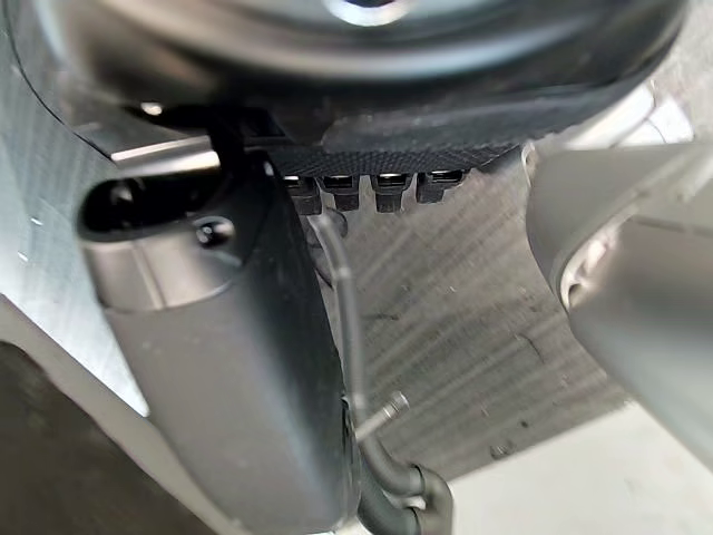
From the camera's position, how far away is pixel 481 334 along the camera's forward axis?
0.775 meters

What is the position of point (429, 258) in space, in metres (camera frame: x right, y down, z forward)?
(0.146, -0.030, 0.737)

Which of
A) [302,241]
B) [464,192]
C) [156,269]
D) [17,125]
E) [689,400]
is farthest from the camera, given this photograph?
[17,125]

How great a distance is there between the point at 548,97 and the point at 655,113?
26.89 inches

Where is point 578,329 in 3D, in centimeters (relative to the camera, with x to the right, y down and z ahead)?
(13.5, 3.6, 21.0)

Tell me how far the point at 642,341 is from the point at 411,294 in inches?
23.60

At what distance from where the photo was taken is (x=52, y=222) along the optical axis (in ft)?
3.329

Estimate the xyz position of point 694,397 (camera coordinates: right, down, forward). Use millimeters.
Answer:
(169, 64, 168)

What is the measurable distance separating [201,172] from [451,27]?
3.8 cm

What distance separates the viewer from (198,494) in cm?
22.2

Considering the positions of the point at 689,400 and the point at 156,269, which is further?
the point at 689,400

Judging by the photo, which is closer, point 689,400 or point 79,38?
point 79,38

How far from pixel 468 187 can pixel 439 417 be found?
60.9 cm

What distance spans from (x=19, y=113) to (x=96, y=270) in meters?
1.311

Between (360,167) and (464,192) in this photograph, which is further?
(464,192)

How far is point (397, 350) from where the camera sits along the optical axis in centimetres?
86.1

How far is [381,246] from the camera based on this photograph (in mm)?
759

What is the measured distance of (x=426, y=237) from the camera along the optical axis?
72.1 cm

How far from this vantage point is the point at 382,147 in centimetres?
6.0

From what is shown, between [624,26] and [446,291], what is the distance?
0.736 metres

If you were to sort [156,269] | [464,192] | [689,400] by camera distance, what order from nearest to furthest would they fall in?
1. [156,269]
2. [689,400]
3. [464,192]

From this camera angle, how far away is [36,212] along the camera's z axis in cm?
101.9

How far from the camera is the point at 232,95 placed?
0.045 m
